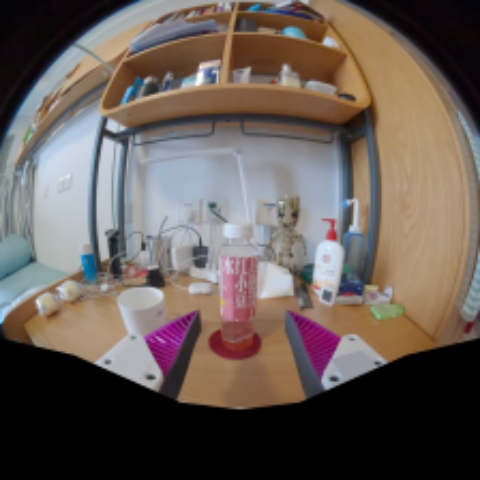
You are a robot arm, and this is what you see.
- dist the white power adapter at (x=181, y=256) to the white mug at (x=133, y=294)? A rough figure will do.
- 0.27 m
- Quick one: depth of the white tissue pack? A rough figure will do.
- 0.44 m
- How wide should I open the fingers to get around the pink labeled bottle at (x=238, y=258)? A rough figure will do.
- 0.04 m
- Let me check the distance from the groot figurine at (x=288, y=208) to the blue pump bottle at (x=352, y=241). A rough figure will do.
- 0.27 m
